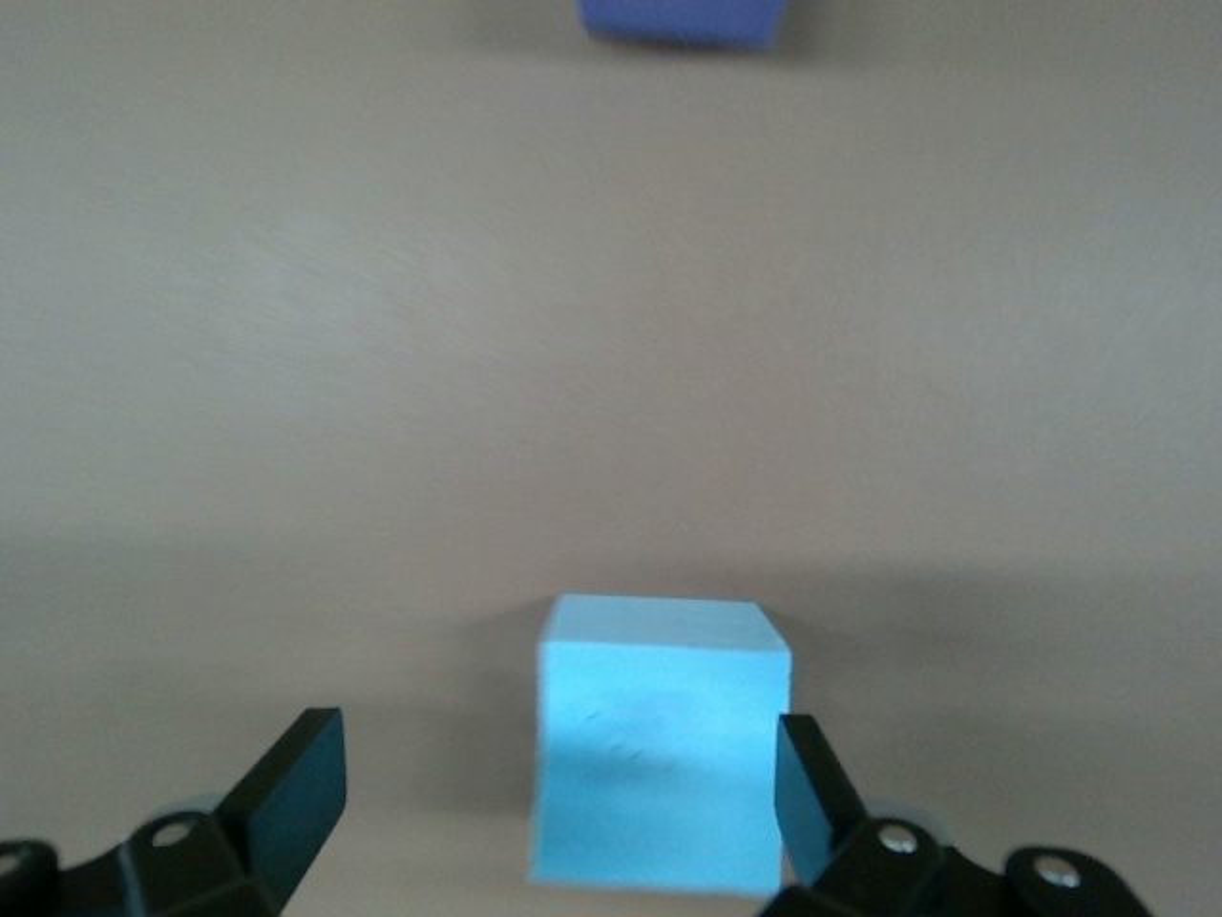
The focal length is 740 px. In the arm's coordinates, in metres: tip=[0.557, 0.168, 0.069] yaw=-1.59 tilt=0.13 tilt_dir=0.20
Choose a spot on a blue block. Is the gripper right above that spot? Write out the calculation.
Blue block: at (661, 736)
Going straight down, the gripper lands at: (569, 720)
Gap right in the image ~ 0.021 m
Gap up in the image ~ -0.004 m
Image right, in the arm's axes = (cos(yaw), sin(yaw)) = (cos(-1.59), sin(-1.59)) = (-0.019, -1.000)
Image up, in the arm's axes = (-sin(yaw), cos(yaw)) = (1.000, -0.019)
Move = gap right * image right + gap up * image up = 0.021 * (-0.019, -1.000) + (-0.004) * (1.000, -0.019) = (-0.004, -0.021) m
New position = tip + move = (0.557, 0.168) + (-0.004, -0.021) = (0.553, 0.147) m
Length of the move = sqrt((-0.004)**2 + (-0.021)**2) = 0.021 m
Lined up (within 0.02 m)? 0.021 >= 0.02, so no
